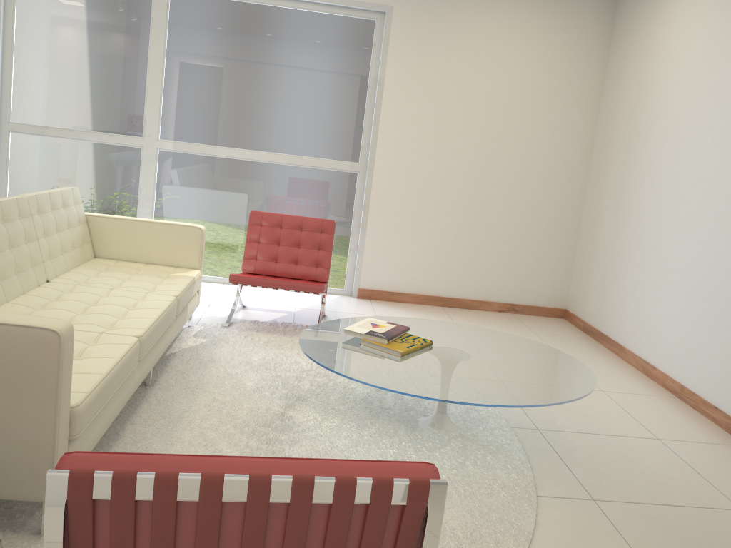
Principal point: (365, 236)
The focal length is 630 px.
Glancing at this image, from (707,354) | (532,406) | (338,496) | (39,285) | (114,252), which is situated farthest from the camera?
(114,252)

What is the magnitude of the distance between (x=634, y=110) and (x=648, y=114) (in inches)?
9.4

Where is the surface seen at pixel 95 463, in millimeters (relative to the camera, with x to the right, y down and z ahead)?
(-464, 390, 1086)

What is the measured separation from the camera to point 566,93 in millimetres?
5917

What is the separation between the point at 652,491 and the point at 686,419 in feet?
3.79

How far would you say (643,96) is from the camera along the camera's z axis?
518 cm

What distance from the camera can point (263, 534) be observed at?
1.15 meters

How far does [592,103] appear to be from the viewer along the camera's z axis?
5949mm

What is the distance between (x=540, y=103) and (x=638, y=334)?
2.31 meters

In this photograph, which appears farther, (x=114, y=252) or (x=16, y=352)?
(x=114, y=252)

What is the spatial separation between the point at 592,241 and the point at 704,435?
7.92 ft

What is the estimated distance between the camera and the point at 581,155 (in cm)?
601

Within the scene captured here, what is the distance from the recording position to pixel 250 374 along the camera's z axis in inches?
147

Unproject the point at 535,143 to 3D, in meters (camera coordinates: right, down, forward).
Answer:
(1.61, -0.88, 5.96)

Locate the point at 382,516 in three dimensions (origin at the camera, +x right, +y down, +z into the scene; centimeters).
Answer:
(3, 52, 117)

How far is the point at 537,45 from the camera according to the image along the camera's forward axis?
583cm

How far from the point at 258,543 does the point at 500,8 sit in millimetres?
5491

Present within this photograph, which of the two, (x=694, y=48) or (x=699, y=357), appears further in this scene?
(x=694, y=48)

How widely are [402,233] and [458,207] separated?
0.58m

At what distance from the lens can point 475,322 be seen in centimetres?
566

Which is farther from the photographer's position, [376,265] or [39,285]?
[376,265]

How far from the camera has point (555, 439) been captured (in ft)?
11.0

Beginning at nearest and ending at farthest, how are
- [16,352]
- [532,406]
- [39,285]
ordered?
1. [16,352]
2. [532,406]
3. [39,285]
